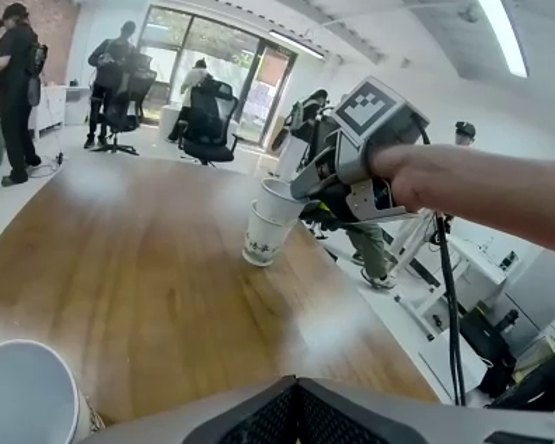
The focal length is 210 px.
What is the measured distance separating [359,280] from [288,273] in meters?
1.738

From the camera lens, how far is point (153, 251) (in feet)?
0.958

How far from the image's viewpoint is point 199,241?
34.9cm

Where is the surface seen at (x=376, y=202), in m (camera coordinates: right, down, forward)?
(0.105, -0.024, 0.216)

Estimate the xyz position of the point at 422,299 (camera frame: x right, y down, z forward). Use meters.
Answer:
(1.659, 0.824, 1.974)

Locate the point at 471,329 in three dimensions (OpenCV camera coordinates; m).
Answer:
(1.534, 0.780, 1.123)

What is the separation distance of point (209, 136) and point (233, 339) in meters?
2.546

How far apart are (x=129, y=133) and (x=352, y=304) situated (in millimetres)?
4642

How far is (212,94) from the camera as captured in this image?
7.249 ft

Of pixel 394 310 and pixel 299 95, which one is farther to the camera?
pixel 299 95

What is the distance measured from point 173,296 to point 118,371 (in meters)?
0.108

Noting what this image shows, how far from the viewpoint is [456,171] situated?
0.156 metres

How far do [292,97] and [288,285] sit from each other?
615.5cm

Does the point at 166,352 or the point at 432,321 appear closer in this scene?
the point at 166,352

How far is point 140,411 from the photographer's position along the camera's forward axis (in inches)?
4.62

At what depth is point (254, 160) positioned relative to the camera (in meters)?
4.425

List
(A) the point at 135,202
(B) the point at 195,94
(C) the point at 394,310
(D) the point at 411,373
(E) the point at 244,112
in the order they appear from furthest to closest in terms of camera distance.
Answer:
(E) the point at 244,112, (B) the point at 195,94, (C) the point at 394,310, (A) the point at 135,202, (D) the point at 411,373

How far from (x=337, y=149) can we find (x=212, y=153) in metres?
2.143

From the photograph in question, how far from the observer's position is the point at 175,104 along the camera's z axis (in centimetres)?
453.4

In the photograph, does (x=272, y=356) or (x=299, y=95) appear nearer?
(x=272, y=356)

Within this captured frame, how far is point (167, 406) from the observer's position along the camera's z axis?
12.9 cm

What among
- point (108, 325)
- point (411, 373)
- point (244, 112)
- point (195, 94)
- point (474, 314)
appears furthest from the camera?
point (244, 112)

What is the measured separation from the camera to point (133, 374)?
0.468ft
